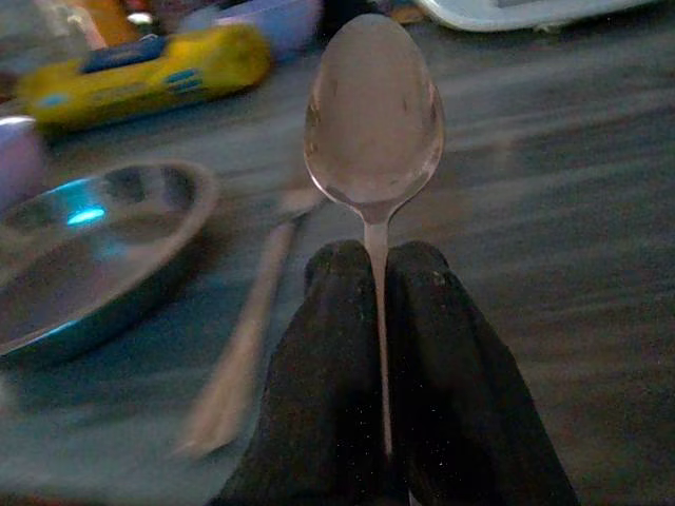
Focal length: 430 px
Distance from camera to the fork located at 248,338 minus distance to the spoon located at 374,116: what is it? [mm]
The fork located at 248,338 is more remote from the camera than the spoon located at 374,116 by 34 mm.

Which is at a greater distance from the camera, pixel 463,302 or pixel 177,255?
For pixel 463,302 versus pixel 177,255, the deeper object is pixel 177,255.

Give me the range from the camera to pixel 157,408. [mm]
Seen from the camera, pixel 157,408 lies at a depth of 141 mm.

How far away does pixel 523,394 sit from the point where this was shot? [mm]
The camera sees pixel 523,394 at a depth of 61 mm.

